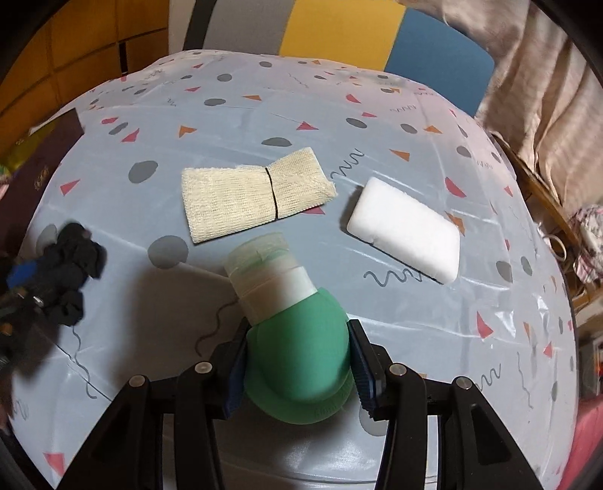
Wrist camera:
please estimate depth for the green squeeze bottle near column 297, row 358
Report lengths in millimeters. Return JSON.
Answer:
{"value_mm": 85}
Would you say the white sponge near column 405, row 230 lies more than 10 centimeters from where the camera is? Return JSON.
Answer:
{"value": true}
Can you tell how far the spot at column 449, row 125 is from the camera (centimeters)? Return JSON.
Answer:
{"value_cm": 29.8}
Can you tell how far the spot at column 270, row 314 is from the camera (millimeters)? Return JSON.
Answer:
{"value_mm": 94}
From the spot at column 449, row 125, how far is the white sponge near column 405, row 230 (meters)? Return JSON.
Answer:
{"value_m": 0.327}
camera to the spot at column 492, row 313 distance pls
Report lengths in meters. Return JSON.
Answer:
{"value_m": 0.156}
